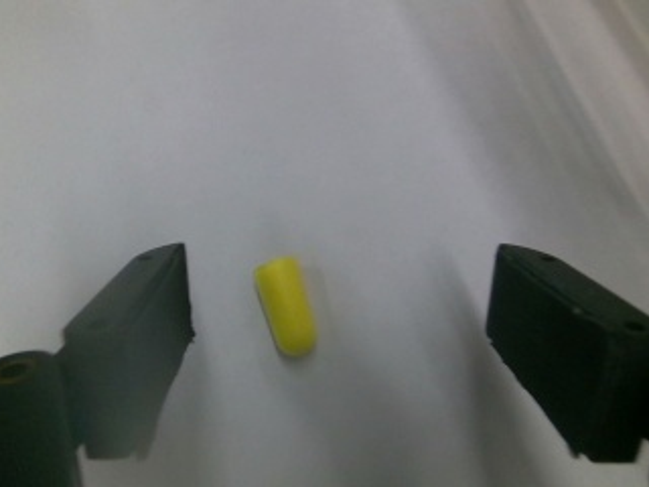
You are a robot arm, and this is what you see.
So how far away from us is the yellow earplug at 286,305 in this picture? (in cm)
11.6
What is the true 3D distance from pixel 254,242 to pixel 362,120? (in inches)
2.0
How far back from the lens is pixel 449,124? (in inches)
5.4
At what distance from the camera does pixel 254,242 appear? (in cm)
13.0
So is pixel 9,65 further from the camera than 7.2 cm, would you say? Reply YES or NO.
YES
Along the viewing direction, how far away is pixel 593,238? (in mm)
125
